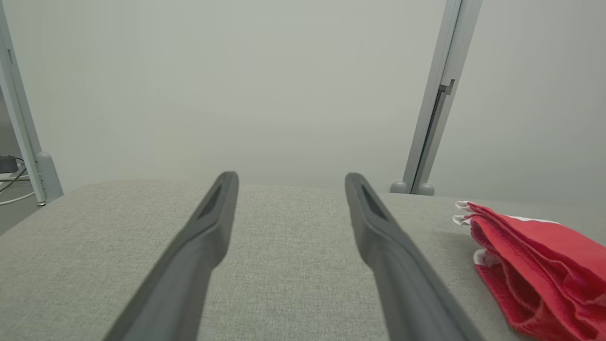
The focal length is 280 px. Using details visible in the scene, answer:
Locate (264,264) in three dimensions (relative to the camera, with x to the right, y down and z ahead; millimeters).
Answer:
(-37, 90, 273)

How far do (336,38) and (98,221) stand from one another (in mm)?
530

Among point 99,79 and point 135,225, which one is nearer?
point 135,225

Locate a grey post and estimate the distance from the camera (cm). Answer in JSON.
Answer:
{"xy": [439, 89], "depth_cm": 63.7}

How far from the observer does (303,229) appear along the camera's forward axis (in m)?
0.328

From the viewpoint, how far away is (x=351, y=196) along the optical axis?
9.7cm

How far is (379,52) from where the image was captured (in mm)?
596

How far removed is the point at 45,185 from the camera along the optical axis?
78.8 centimetres

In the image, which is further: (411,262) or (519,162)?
(519,162)

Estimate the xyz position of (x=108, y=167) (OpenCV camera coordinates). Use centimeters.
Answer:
(-53.2, -0.7, 75.8)

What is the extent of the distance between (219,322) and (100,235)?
183 mm

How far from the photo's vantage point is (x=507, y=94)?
617 millimetres

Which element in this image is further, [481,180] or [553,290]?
[481,180]

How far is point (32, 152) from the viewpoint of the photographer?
2.549 ft

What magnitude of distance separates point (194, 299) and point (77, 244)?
1.008 feet

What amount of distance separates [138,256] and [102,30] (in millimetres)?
587

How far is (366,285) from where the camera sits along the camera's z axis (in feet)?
0.837

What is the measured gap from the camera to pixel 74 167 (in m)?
0.765

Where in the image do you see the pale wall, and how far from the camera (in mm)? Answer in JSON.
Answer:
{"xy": [231, 66], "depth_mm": 623}

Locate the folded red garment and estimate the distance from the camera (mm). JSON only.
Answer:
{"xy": [553, 285], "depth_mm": 198}
